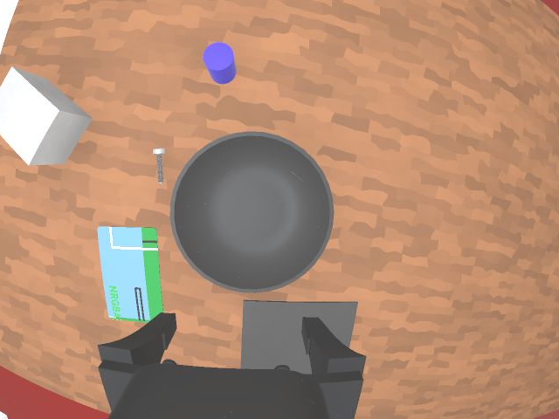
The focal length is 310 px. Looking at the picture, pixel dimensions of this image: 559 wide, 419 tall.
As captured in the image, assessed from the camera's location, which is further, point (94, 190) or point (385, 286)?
point (385, 286)

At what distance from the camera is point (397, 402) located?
0.930ft

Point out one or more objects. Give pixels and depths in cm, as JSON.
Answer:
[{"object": "bowl", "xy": [251, 212], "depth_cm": 23.3}, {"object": "block", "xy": [37, 119], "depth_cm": 16.3}, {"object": "tile", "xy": [282, 331], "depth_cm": 25.3}, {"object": "cylinder", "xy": [220, 62], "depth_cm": 18.3}, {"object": "card", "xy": [130, 272], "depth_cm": 23.5}, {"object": "bolt", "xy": [159, 162], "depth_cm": 21.9}]

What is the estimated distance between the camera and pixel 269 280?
0.226 metres

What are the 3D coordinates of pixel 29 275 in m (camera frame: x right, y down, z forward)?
(-0.239, 0.064, 0.227)

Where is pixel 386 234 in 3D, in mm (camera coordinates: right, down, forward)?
(89, 21, 250)

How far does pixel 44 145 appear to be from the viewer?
0.173 meters

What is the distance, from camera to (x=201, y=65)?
217 millimetres

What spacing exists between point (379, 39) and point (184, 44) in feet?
0.520

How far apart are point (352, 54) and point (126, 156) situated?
0.198m

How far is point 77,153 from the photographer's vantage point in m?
0.217

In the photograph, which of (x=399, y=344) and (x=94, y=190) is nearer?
(x=94, y=190)

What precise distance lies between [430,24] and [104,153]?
0.997ft

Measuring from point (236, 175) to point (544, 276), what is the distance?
37.7 centimetres

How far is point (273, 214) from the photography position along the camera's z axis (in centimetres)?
23.5

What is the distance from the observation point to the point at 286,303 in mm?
249

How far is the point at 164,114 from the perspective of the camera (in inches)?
8.66
